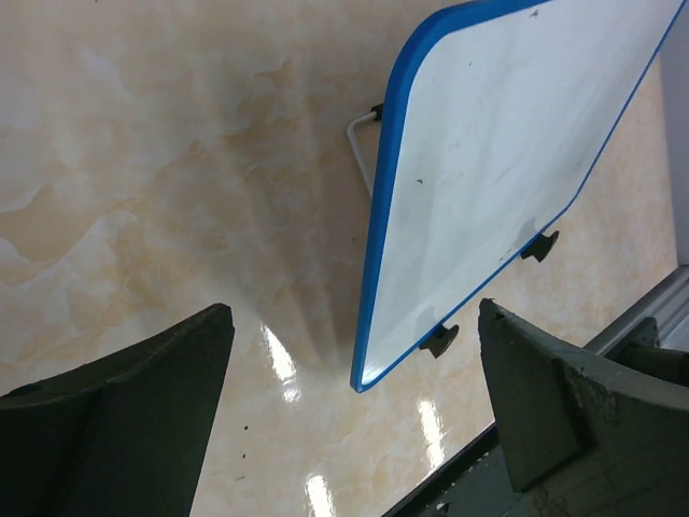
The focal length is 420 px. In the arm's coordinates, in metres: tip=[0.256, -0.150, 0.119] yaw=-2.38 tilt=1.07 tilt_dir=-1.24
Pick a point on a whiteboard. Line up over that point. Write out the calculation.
Whiteboard: pixel (508, 96)
Where the gripper would land: (240, 302)
Offset right in the picture ≈ 0.059 m
Offset up in the picture ≈ 0.085 m
Picture right, in the arm's axes = (cos(yaw), sin(yaw)) = (cos(-2.38), sin(-2.38)) = (-0.724, -0.690)
Picture up, in the arm's axes = (-sin(yaw), cos(yaw)) = (0.690, -0.724)
Move = offset right * picture right + offset up * picture up = 0.059 * (-0.724, -0.690) + 0.085 * (0.690, -0.724) = (0.016, -0.102) m
Goal = tip + move = (0.256, -0.150) + (0.016, -0.102) = (0.272, -0.252) m
Length of the move = sqrt(0.016^2 + (-0.102)^2) = 0.103 m
Already lined up (within 0.02 m)? 0.103 >= 0.02, so no
